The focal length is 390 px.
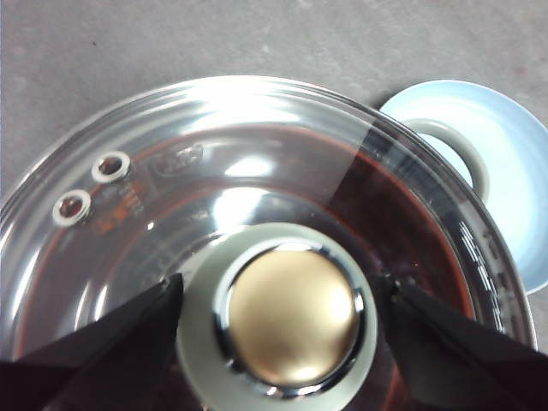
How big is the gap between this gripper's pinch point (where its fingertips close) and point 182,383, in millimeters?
53

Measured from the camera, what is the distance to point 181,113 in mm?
201

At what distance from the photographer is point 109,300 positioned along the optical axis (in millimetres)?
202

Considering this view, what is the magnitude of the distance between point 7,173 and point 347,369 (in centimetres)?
32.2

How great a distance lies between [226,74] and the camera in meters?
0.382

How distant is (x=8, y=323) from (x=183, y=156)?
109 mm

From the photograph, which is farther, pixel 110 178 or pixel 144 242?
pixel 144 242

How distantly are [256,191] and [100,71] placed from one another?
0.759ft

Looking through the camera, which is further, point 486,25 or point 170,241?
point 486,25

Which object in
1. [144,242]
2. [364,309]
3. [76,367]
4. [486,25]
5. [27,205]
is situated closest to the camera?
[76,367]

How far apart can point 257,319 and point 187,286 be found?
3.3cm

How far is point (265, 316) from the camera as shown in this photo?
116 millimetres

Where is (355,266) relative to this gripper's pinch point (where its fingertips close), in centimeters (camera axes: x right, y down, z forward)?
(2.7, -0.5, 0.8)

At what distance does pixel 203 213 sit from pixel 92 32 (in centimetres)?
26.8

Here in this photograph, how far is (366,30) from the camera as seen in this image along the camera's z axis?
1.407 ft

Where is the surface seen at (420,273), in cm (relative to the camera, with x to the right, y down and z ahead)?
(7.7, 3.7, 21.4)

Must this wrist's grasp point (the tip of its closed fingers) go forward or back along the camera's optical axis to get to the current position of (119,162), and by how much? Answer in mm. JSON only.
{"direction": "forward", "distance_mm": 53}

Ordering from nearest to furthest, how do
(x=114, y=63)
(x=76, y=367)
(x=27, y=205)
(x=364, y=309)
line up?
(x=76, y=367) < (x=364, y=309) < (x=27, y=205) < (x=114, y=63)

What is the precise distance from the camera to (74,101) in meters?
0.348

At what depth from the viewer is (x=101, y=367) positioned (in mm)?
84

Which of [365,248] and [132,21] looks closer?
[365,248]

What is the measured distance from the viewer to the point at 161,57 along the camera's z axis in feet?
1.240

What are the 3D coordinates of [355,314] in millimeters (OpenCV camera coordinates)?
(24, 34, 122)

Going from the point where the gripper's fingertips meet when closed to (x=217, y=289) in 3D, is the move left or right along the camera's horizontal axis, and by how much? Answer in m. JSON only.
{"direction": "left", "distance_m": 0.020}

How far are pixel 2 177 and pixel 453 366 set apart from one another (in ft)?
1.160

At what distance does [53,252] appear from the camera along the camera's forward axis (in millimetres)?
182

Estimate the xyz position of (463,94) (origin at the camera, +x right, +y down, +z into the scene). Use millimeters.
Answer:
(189, -115, 402)
